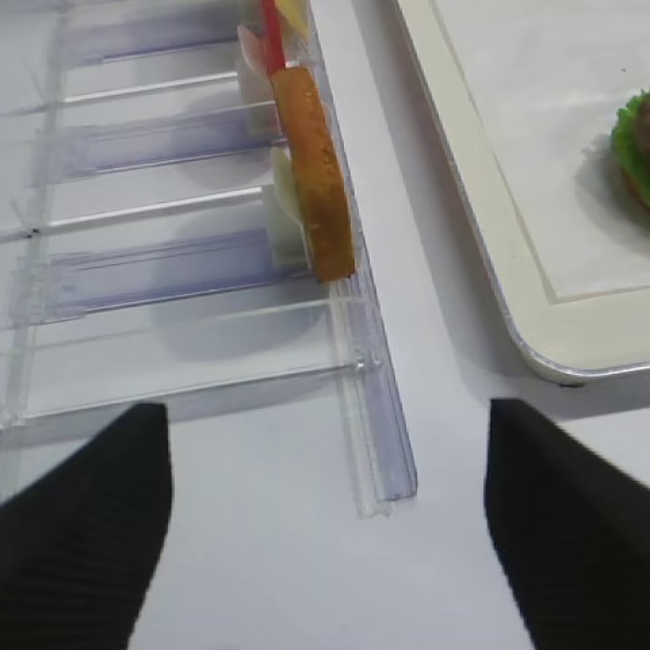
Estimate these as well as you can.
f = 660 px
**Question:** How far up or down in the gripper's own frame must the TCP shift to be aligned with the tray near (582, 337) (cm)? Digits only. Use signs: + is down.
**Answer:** 6.2

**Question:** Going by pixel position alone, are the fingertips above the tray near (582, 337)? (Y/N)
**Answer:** N

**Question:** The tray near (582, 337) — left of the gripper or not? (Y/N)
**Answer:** N

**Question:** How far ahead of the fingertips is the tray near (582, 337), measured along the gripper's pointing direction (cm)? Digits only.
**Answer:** 17.8

